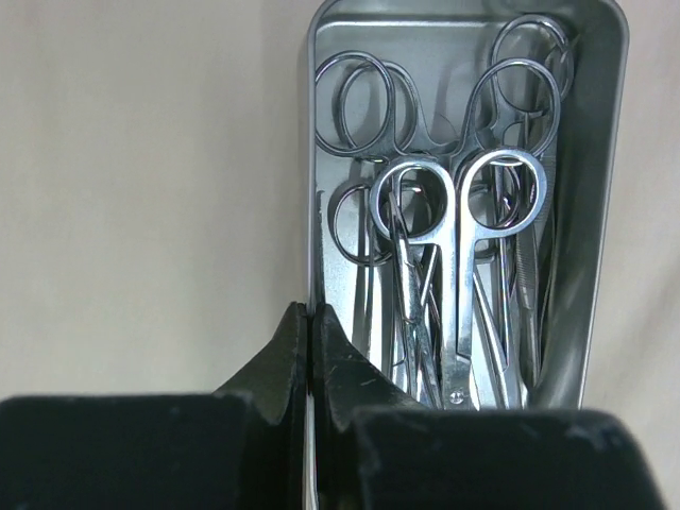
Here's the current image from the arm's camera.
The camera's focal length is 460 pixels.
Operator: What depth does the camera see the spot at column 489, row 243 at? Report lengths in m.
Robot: 0.16 metres
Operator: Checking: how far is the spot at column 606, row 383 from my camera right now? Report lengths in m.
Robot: 0.19 metres
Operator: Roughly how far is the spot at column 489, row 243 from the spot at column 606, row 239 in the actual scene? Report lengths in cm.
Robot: 4 centimetres
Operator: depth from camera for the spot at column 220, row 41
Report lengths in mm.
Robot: 150 millimetres
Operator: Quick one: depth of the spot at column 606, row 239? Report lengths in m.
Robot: 0.17 metres
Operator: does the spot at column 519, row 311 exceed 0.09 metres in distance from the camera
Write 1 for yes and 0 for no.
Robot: 1
